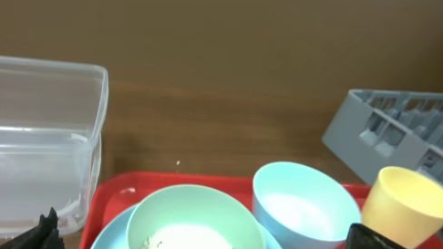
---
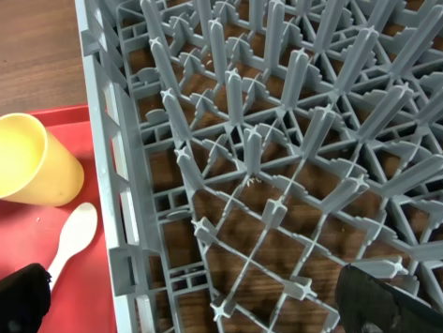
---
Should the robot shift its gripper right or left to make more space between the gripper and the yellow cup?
right
